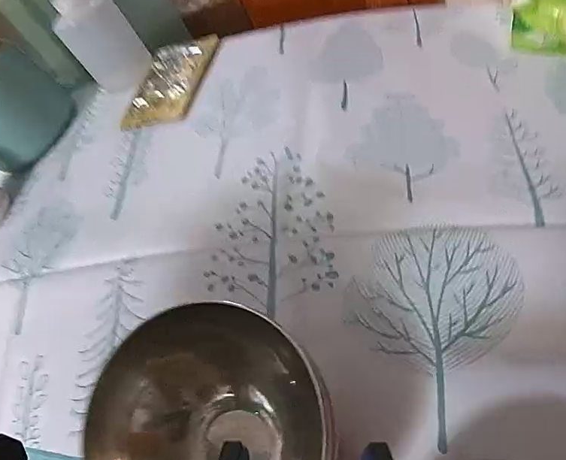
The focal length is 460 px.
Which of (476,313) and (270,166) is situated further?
(270,166)

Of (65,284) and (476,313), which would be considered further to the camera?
(65,284)

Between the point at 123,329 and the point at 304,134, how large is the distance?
0.608 feet

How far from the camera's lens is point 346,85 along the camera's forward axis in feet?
1.126

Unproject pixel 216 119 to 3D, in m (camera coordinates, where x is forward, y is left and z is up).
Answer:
(0.370, 0.055, 0.093)

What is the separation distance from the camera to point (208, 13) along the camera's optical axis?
46.3 cm

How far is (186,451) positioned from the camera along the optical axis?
0.206 meters

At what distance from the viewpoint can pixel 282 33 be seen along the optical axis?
1.343ft

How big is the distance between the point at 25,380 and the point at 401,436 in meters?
0.279

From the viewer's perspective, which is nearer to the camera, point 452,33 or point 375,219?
point 375,219

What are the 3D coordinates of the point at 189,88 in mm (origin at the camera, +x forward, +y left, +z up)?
(398, 84, 131)

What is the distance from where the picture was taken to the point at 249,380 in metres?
0.199

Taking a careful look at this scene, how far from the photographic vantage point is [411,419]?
20.7cm

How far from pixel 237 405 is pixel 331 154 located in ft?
0.589

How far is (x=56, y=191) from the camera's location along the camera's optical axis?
40.2 centimetres

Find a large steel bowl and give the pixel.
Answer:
(167,405)

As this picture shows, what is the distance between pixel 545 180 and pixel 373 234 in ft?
0.378

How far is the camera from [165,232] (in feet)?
1.057
